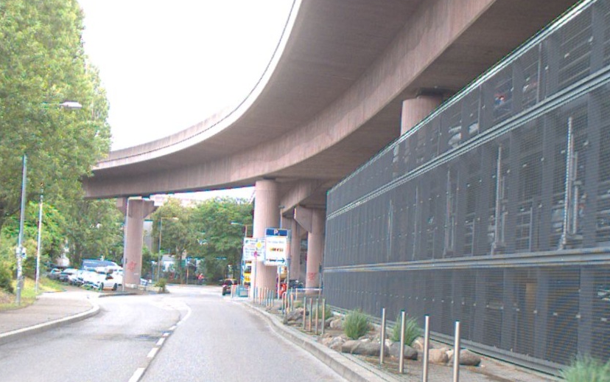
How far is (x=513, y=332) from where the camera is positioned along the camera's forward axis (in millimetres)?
23542

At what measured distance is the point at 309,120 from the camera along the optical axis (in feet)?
244

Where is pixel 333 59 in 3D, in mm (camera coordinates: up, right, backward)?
(5546, 1229, -53372)

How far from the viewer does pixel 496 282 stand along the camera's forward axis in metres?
24.7

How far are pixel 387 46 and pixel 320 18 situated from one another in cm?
449

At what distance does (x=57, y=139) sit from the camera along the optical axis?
1778 inches

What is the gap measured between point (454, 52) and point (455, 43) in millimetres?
1306

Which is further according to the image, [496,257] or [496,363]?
[496,257]

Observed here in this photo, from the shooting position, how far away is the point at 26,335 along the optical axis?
27955 mm

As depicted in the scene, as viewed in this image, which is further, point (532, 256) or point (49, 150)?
point (49, 150)

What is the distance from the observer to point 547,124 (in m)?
21.5

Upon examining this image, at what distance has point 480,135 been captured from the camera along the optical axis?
2713cm

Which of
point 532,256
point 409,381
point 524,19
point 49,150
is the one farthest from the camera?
point 49,150

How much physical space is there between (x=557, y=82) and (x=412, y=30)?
22.4 meters

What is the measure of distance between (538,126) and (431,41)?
56.9 ft

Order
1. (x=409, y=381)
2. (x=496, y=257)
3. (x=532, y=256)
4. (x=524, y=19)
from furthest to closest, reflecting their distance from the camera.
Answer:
(x=524, y=19) → (x=496, y=257) → (x=532, y=256) → (x=409, y=381)

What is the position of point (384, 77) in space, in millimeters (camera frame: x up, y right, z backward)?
(4450, 3281, -49850)

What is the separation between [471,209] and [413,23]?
1693 centimetres

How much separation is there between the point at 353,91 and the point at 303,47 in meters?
8.45

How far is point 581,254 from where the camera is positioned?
19.2m

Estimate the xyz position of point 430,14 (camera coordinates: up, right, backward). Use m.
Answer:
(5.54, 4.14, -40.00)

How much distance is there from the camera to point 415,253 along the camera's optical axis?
35.1 meters

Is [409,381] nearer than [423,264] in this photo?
Yes
